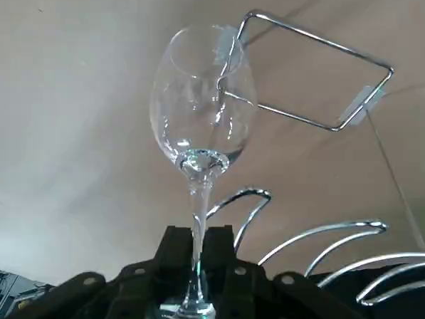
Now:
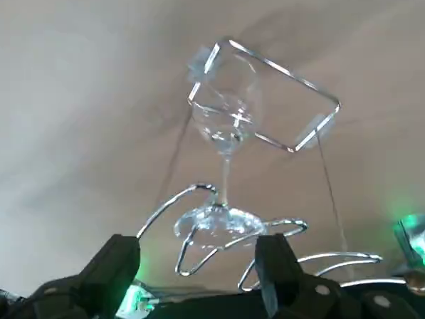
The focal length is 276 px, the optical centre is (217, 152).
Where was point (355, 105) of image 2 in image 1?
[411, 69]
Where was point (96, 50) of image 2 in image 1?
[113, 46]
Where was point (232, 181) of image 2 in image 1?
[271, 168]
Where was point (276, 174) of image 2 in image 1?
[319, 157]
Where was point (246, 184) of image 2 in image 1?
[287, 171]
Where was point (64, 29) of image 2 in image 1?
[78, 29]
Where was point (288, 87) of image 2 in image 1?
[328, 58]
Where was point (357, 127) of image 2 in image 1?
[413, 95]
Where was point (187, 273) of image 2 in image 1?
hidden
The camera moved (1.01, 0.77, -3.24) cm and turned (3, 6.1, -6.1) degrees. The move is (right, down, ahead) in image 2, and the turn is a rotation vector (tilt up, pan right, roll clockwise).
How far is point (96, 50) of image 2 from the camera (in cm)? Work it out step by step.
Match in image 1: (113, 46)
Lens distortion: small
Without the rotation = (113, 46) rotated by (-3, -6.1, 6.1) degrees = (92, 46)
Disparity in x = 92 - 96 = -4 px, too small to triangulate
Depth by eye ≈ 38.1 cm
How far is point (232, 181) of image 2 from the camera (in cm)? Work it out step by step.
Match in image 1: (271, 168)
Lens distortion: small
Without the rotation = (271, 168) rotated by (-3, -6.1, 6.1) degrees = (238, 186)
Disparity in x = 238 - 232 = 6 px, too small to triangulate
Depth by eye ≈ 54.3 cm
